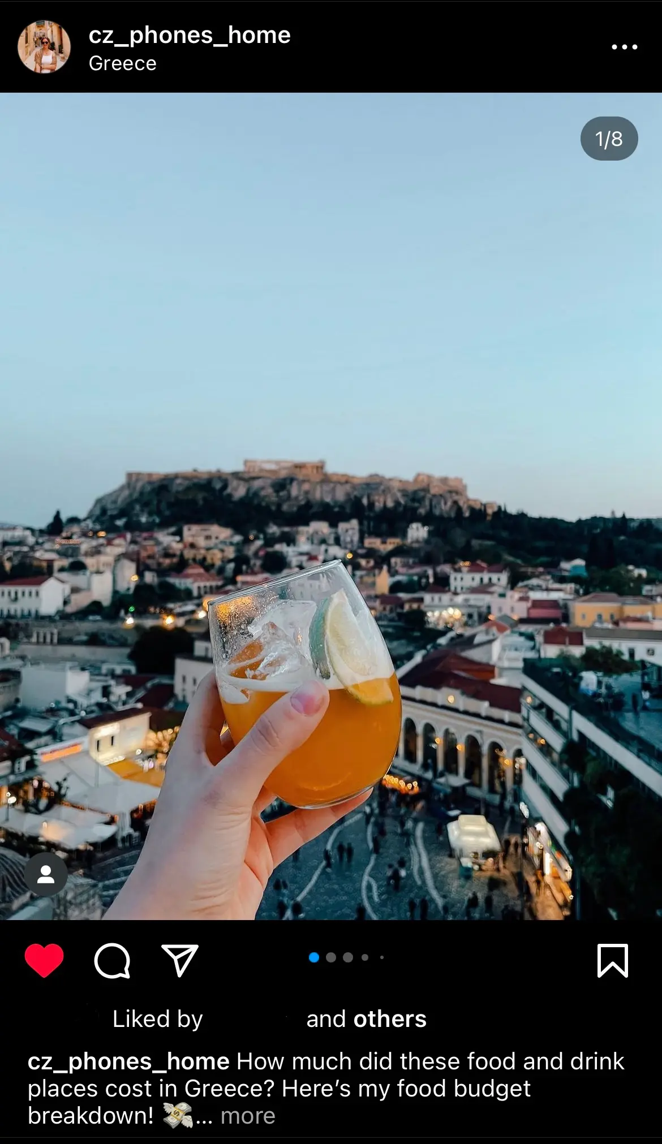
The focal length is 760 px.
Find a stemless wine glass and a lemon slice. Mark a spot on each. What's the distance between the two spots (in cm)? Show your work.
Stemless wine glass: at (305, 652), depth: about 34.9 cm
Lemon slice: at (345, 651), depth: about 34.8 cm
Offset in the image plane: about 1.8 cm
Depth offset = 34.9 - 34.8 = 0.1 cm
Total distance = sqrt(offset in the image plane^2 + depth offset^2) = sqrt(1.8^2 + 0.1^2) = 1.8 cm
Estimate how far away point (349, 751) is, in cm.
35.5
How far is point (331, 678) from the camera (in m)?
0.344
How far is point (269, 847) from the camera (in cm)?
48.0
